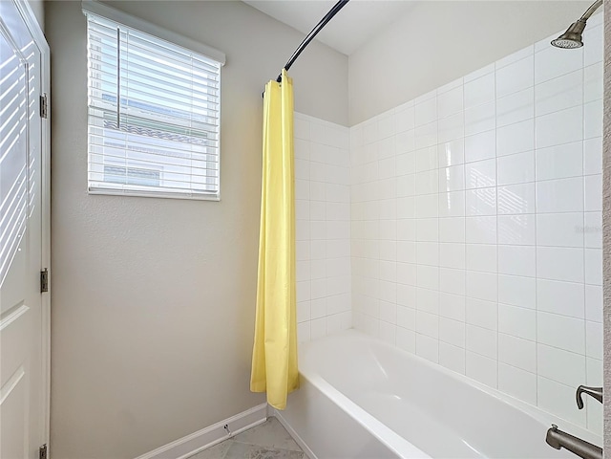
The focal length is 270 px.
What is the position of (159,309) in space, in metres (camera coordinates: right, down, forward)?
(-0.80, 0.44, 1.49)

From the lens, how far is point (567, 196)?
1.19m

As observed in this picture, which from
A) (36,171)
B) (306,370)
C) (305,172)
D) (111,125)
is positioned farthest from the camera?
(305,172)

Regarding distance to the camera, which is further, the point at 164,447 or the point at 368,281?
the point at 368,281

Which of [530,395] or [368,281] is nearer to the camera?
[530,395]

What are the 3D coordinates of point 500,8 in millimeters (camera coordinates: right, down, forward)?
(1019, -1154, 1411)

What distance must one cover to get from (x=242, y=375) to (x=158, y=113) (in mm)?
1663

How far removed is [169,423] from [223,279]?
83cm

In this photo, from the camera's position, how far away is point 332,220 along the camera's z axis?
2.19 m

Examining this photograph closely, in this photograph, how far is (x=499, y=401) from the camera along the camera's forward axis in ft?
4.45

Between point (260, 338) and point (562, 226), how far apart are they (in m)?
1.66

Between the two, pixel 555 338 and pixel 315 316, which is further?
pixel 315 316

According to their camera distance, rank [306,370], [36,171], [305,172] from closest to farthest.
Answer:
[36,171] → [306,370] → [305,172]

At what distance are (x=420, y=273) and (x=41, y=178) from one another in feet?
6.73

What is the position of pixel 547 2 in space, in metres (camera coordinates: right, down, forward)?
(1.13, -1.06, 1.26)

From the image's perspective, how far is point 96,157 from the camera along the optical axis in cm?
134

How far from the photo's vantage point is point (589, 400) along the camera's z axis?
114cm

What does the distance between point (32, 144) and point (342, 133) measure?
6.22ft

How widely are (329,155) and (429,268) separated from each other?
3.71 feet

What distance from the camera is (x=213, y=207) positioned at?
1.65 metres

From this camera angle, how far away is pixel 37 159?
112 cm

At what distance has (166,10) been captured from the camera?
1.51 metres

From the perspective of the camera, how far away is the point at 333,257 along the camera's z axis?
220 cm
